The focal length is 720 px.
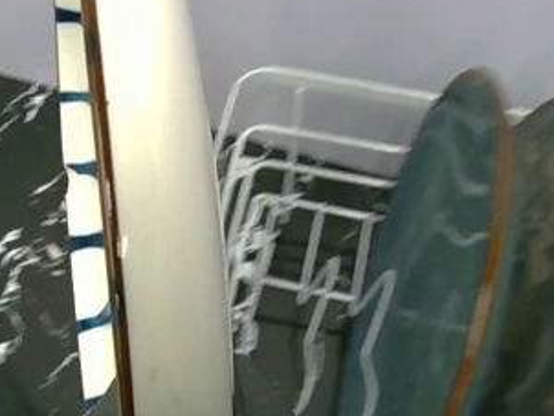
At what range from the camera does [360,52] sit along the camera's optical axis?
1.431 feet

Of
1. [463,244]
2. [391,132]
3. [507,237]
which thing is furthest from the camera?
[391,132]

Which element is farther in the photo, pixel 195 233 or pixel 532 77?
pixel 532 77

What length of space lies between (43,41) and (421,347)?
359mm

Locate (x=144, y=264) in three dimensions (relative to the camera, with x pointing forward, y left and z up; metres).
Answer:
(0.088, 0.017, -0.007)

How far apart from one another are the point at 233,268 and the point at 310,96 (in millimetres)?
121

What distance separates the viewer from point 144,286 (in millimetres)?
88

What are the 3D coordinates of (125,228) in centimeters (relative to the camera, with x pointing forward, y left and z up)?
(8.8, 1.9, -0.3)

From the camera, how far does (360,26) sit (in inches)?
16.60

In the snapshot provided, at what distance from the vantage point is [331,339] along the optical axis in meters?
0.44

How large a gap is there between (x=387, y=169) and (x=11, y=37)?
0.28 meters

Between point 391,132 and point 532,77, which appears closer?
point 532,77

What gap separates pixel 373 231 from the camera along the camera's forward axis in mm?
484

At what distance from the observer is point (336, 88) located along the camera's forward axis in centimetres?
40.6

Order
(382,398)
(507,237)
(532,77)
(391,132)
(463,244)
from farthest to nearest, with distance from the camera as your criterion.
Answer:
(391,132) > (532,77) > (382,398) > (463,244) > (507,237)

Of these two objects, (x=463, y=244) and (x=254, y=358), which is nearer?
(x=463, y=244)

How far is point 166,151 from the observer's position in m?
0.09

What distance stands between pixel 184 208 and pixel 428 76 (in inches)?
14.38

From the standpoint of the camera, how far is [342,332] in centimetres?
44.1

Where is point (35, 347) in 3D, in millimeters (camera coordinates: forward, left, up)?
(421, 147, -85)

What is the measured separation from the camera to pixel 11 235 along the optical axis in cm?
46.7

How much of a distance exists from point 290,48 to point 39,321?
0.23 meters

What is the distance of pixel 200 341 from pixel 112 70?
0.04 meters
